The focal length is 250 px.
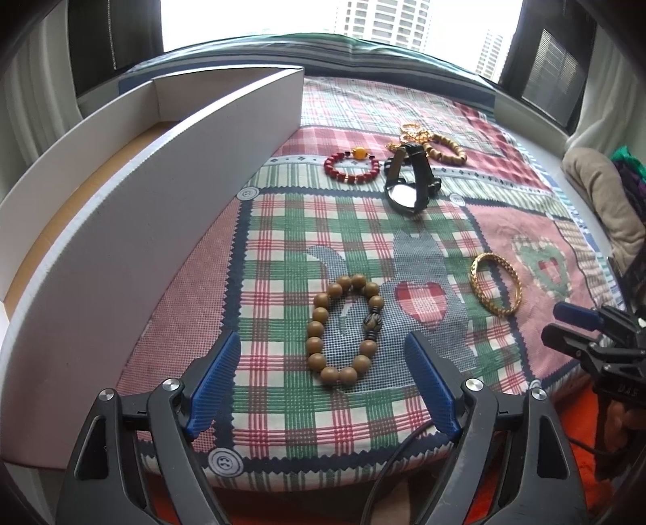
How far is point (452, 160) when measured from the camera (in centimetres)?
31.0

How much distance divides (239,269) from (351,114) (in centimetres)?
35.9

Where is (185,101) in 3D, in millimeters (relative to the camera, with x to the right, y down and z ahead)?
(-232, -287, 311)

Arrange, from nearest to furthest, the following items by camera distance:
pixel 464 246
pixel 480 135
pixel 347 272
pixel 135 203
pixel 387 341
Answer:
pixel 135 203 < pixel 387 341 < pixel 347 272 < pixel 464 246 < pixel 480 135

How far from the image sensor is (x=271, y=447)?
115 mm

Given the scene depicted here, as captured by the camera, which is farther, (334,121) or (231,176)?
(334,121)

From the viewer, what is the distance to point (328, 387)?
14.0cm

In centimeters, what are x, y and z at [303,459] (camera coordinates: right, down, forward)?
(-1.0, 11.2, 11.4)

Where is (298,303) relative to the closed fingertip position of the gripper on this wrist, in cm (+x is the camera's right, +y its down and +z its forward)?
(-1.5, -1.0, 4.6)

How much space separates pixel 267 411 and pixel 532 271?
303mm

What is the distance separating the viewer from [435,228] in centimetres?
23.4

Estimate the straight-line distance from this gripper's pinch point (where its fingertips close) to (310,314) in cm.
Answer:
4.2

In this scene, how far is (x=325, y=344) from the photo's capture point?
0.514 ft

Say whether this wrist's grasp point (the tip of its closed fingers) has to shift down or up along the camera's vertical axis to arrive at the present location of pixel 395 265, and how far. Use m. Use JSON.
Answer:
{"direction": "up", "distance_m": 0.037}

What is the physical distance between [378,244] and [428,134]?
26.2cm

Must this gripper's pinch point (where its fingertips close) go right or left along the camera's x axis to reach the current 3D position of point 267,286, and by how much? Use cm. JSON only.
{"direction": "left", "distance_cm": 3.9}

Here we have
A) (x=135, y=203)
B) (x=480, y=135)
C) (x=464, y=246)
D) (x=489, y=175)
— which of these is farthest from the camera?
(x=480, y=135)

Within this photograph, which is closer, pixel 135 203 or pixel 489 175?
pixel 135 203

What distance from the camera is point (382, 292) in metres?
0.19

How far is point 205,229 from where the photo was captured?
0.661 feet

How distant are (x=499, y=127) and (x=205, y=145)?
830 mm

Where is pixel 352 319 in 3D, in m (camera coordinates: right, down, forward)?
(0.022, 0.036, 0.171)

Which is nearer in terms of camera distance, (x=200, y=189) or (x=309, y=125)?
(x=200, y=189)

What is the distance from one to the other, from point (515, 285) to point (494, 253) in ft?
0.14

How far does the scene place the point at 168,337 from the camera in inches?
5.84

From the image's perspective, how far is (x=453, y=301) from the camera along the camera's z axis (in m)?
0.18

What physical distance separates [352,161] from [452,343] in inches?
9.22
